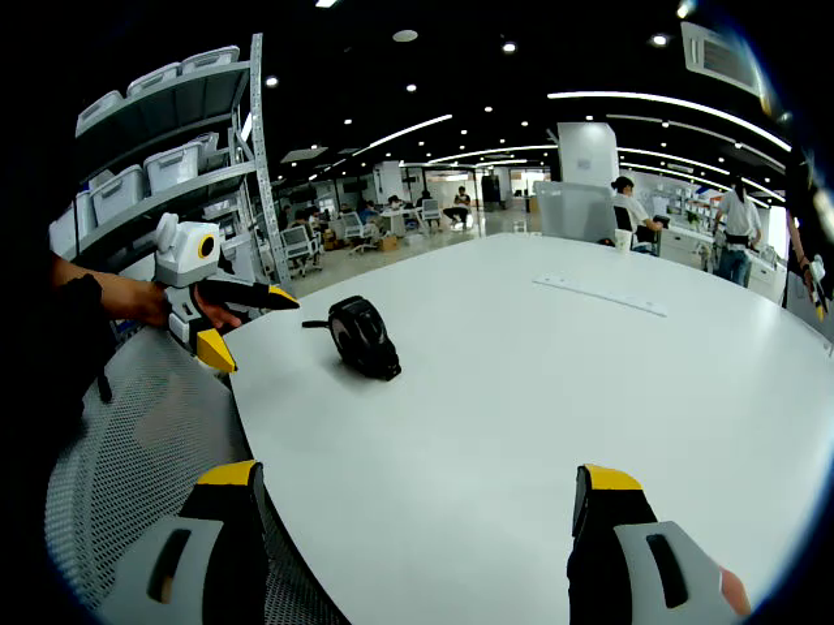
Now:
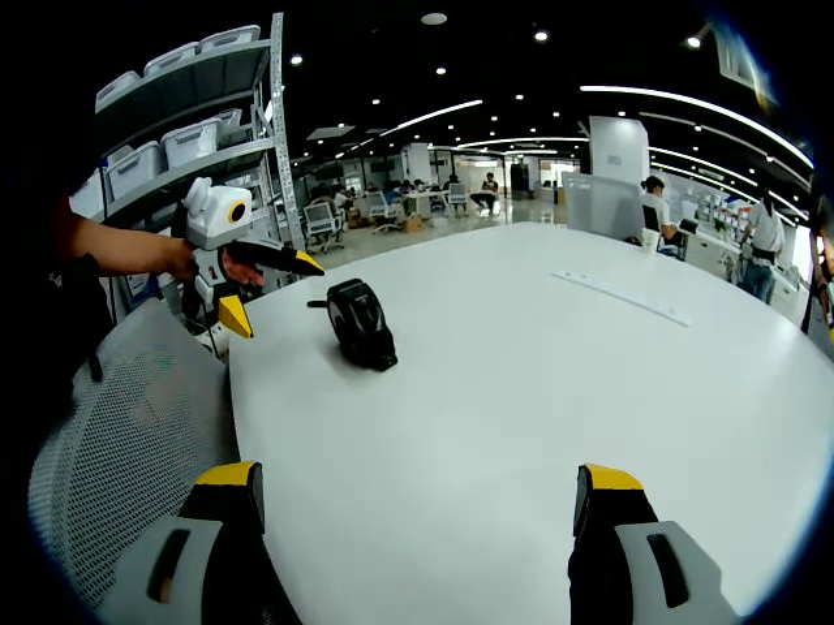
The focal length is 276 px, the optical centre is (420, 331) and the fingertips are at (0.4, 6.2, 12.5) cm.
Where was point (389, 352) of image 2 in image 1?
[393, 362]
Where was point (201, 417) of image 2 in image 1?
[211, 436]
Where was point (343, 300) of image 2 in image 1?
[347, 316]
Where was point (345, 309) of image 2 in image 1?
[350, 324]
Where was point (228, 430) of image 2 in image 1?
[243, 449]
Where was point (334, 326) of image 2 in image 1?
[336, 342]
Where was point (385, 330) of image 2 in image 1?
[387, 342]
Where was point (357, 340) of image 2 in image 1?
[363, 353]
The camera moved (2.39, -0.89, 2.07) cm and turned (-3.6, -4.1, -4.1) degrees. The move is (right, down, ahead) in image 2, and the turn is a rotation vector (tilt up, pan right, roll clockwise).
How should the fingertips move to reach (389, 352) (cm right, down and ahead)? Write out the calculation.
Same point in image 1: (393, 362)
Lens distortion: small
Without the rotation = (393, 362) rotated by (3.6, 4.1, 4.1) degrees = (411, 343)
Shift in x = 411 - 389 = 22 px
Pixels from centre = 411 - 420 = -9 px
Depth = (focal length * move right - pixels from centre * move ahead) / shift = (276 * 2.39 - (-9) * 2.07) / 22 = (659.64 - (-18.63)) / 22 = 678.27 / 22 = 30.8 cm
Right of the camera = (x - centre x) * depth / focal length = (389 - 420) * 30.8 / 276 = -3.5 cm
Down from the camera = (y - centre y) * depth / focal length = (352 - 331) * 30.8 / 276 = 2.3 cm
Offset = (right, down, depth) - fingertips = (-3.5, 2.3, 30.8) - (0.4, 6.2, 12.5) = (-3.9, -3.9, 18.3) cm
Between the fingers? no
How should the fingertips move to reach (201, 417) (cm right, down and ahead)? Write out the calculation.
Same point in image 1: (211, 436)
Lens distortion: too large to triangulate
Depth by eye ~ 21.3 cm
Right of the camera ~ -23.0 cm
Down from the camera ~ 9.0 cm
Offset = (right, down, depth) - fingertips = (-23.0, 9.0, 21.3) - (0.4, 6.2, 12.5) = (-23.4, 2.8, 8.8) cm
Between the fingers? no
